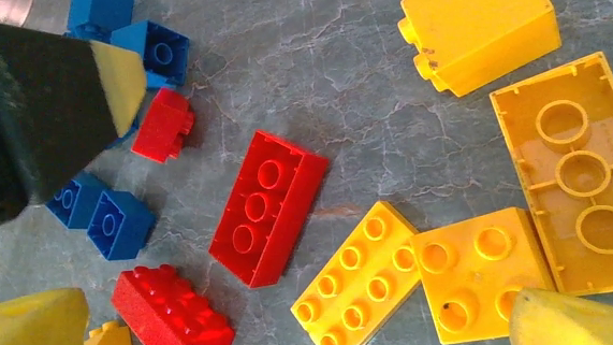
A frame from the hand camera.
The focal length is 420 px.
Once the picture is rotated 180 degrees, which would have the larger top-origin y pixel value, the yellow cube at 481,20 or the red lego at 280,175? The yellow cube
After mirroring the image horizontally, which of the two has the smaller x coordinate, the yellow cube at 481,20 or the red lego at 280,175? The yellow cube
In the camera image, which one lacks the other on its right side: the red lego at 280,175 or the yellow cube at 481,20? The yellow cube
